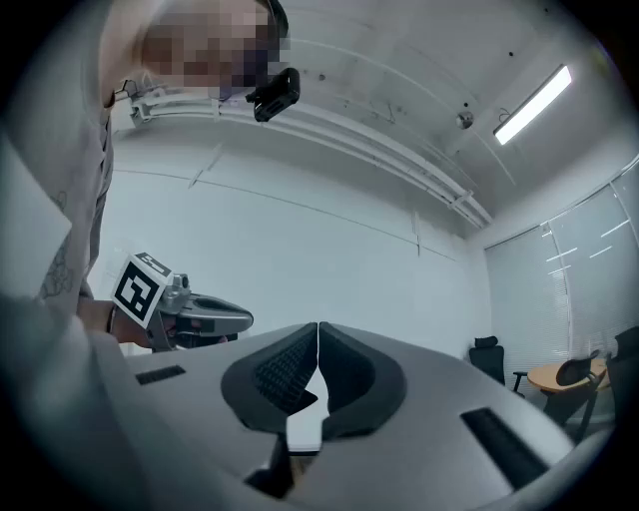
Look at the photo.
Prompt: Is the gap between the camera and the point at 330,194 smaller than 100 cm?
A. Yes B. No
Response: B.

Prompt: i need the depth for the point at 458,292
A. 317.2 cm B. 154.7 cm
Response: B.

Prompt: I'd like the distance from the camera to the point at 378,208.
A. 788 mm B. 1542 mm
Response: B.

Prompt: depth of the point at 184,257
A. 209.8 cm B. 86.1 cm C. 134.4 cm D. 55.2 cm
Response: B.

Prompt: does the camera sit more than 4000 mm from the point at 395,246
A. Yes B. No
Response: B.

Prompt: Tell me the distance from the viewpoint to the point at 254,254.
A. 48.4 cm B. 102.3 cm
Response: B.

